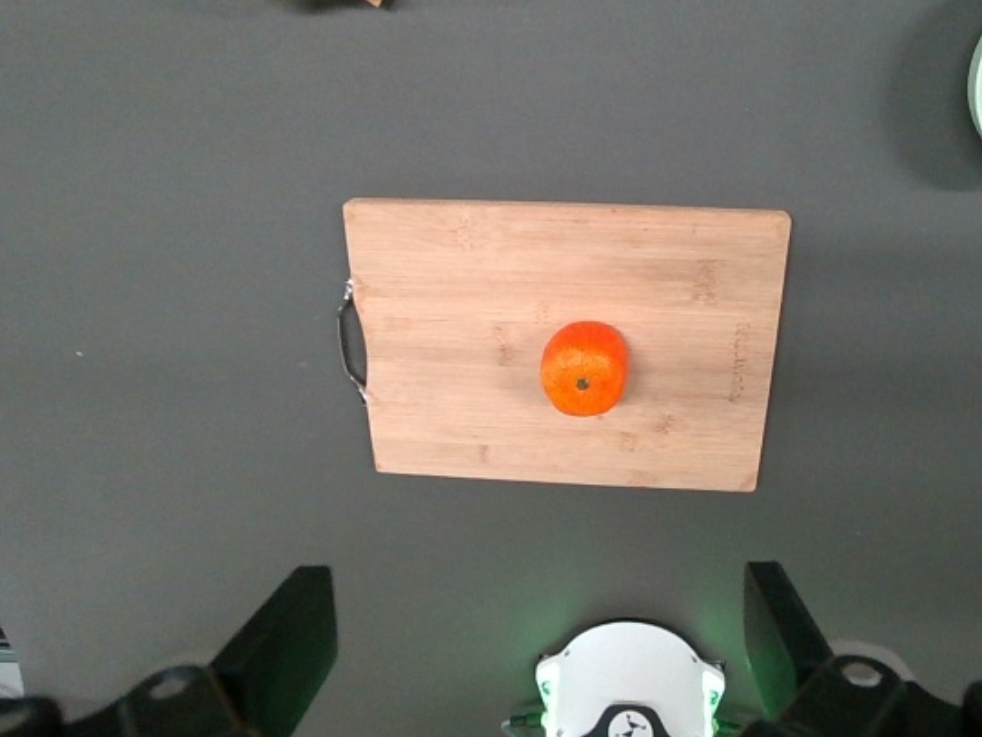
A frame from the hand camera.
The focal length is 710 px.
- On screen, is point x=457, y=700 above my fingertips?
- No
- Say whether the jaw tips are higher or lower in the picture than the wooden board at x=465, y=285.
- Lower
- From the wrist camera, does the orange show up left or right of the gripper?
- Right
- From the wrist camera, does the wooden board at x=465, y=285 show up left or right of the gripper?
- Left
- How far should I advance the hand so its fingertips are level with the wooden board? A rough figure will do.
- 39 cm
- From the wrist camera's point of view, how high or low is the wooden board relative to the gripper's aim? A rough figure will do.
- 7 cm up
